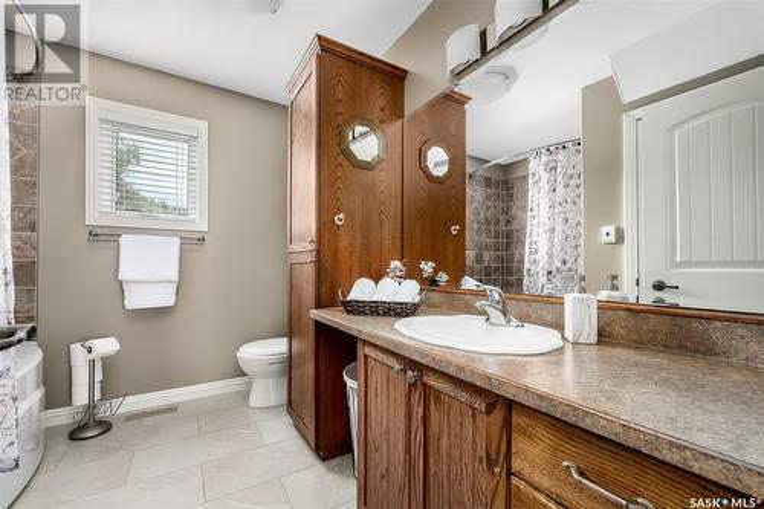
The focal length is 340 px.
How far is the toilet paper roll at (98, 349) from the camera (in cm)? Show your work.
Edges: (84, 350), (120, 344)
Physical size ≈ 22.3 cm
Size in the image = √((120 - 84)² + (350 - 344)²) = 36 px
Distance = focal length × physical size / size in the image = 340 × 22.3 / 36 = 210.6 cm
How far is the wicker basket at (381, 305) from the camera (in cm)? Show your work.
Edges: (342, 308), (422, 302)
Physical size ≈ 36.1 cm
Size in the image = √((422 - 342)² + (308 - 302)²) = 80 px
Distance = focal length × physical size / size in the image = 340 × 36.1 / 80 = 153.4 cm
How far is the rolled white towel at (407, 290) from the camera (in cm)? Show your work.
Edges: (392, 297), (419, 297)
Physical size ≈ 12.7 cm
Size in the image = 419 - 392 = 27 px
Distance = focal length × physical size / size in the image = 340 × 12.7 / 27 = 159.9 cm
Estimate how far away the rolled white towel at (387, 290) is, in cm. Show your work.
Edges: (389, 277), (378, 300)
Physical size ≈ 12.0 cm
Size in the image = √((389 - 378)² + (300 - 277)²) = 25 px
Distance = focal length × physical size / size in the image = 340 × 12.0 / 25 = 163.2 cm
